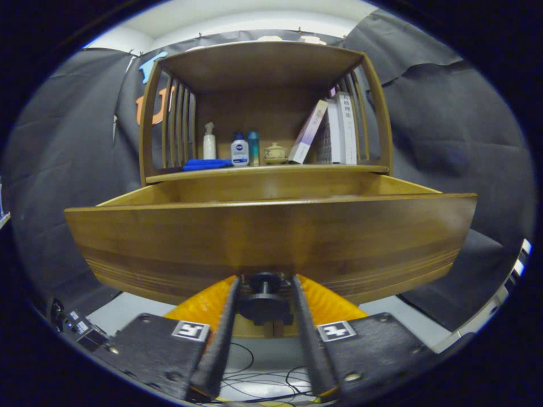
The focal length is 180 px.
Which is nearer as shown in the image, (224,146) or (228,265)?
(228,265)

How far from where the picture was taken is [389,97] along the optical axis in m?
0.669

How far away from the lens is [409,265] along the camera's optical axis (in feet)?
0.500

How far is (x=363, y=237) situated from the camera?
140 millimetres

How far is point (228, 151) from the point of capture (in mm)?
672

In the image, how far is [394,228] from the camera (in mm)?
138

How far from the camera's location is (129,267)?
0.151 meters

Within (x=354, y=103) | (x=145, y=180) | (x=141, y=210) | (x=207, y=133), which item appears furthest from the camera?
(x=207, y=133)

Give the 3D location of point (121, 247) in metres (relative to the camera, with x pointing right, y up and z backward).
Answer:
(-0.164, -0.054, -0.142)

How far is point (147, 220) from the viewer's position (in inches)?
5.22

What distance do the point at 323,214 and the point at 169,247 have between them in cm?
13.5

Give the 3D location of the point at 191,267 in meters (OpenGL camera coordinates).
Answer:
(-0.074, -0.068, -0.147)

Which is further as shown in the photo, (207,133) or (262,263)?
(207,133)

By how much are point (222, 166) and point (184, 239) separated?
432 mm

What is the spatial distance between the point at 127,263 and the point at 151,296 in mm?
60

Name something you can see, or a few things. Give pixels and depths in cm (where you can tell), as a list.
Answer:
- white spray bottle [209, 142]: 61.2 cm
- drawer [270, 237]: 13.8 cm
- wooden cabinet [264, 62]
- small lidded pot [275, 152]: 60.5 cm
- dark round knob [265, 282]
- folded blue cloth [206, 164]: 52.8 cm

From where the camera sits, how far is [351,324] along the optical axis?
0.061 metres

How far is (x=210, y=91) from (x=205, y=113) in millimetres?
117
